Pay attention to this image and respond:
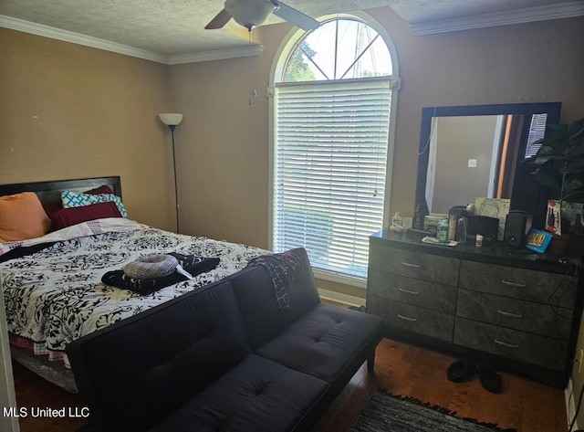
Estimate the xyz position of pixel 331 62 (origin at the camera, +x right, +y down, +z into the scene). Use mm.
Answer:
(371, -1431, 3471)

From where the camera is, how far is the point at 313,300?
2.60 meters

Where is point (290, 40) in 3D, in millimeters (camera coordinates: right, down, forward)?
(-13, -1672, 3547)

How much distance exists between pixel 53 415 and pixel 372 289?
2.24m

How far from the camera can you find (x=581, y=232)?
2.29 metres

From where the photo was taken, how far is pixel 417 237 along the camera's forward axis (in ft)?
9.57

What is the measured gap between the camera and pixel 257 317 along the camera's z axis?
214cm

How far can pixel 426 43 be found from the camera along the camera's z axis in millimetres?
2941

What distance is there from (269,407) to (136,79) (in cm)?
373

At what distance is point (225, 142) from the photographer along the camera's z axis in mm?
4113

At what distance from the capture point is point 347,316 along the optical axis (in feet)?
8.01

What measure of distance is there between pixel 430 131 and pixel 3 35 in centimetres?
356

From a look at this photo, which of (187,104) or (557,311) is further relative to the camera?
(187,104)

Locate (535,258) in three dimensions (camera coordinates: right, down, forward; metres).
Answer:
(1.53, 0.27, 2.34)

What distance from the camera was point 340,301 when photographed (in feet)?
11.9

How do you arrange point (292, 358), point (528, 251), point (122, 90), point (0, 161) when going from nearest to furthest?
1. point (292, 358)
2. point (528, 251)
3. point (0, 161)
4. point (122, 90)

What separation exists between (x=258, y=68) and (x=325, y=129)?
98 cm

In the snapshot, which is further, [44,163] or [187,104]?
[187,104]

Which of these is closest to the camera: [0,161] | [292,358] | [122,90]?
[292,358]

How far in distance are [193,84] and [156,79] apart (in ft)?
1.46

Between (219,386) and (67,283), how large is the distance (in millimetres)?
1217

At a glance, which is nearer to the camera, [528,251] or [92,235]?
[528,251]

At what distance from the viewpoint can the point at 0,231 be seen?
2.91m
